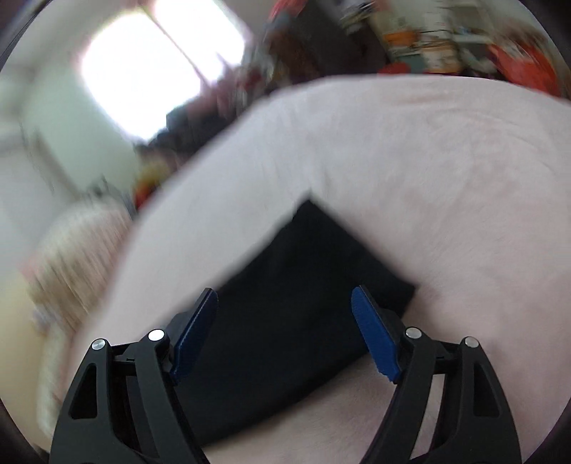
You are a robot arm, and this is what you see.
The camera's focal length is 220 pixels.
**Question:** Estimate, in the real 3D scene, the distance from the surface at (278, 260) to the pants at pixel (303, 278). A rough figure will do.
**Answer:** 4 centimetres

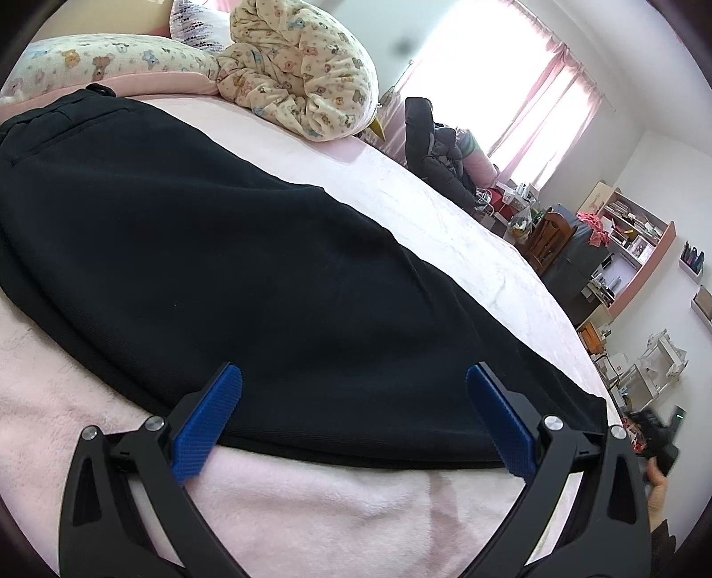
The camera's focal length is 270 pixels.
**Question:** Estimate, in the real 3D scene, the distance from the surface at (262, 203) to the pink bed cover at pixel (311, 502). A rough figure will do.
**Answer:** 19 centimetres

